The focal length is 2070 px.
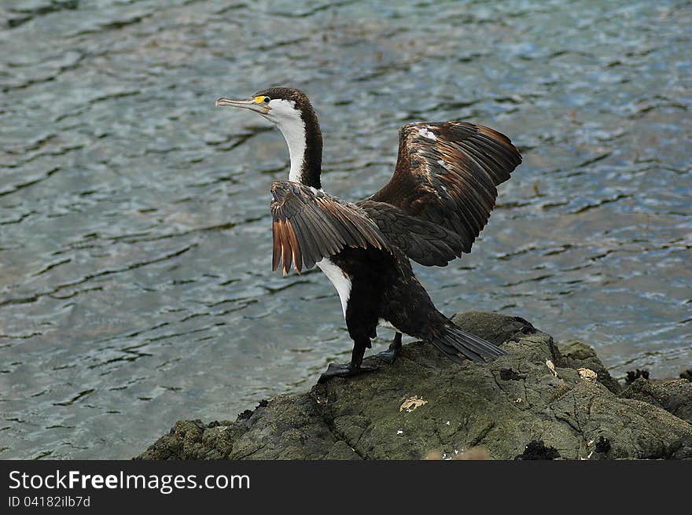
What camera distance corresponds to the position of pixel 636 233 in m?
22.5

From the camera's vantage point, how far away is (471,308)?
2027cm

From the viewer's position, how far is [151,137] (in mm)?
26344

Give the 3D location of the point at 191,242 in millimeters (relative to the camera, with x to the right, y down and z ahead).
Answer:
(-1707, -165, 22859)

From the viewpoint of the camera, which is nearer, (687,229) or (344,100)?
(687,229)

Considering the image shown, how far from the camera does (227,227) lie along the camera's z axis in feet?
76.6

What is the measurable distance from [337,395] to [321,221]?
147 cm

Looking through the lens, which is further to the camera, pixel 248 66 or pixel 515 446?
pixel 248 66

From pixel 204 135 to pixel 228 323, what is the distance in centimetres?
667

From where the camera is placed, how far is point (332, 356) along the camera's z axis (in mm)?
19328

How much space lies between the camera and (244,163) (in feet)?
84.2

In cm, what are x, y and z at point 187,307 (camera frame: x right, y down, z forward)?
(-160, 51, 2092)

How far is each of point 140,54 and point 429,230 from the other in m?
16.1

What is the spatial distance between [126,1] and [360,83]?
20.2ft

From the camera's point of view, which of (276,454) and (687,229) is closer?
(276,454)

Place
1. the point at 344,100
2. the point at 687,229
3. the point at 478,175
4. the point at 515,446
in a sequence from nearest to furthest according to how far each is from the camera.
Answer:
the point at 515,446 < the point at 478,175 < the point at 687,229 < the point at 344,100

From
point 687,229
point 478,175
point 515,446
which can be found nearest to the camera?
point 515,446

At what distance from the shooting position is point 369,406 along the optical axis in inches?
524

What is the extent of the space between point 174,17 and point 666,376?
632 inches

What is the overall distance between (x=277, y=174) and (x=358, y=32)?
6.65 m

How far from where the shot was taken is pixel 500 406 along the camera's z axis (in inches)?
504

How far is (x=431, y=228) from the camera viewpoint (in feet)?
48.2

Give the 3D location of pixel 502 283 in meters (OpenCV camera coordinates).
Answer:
(1.61, 0.27, 21.22)
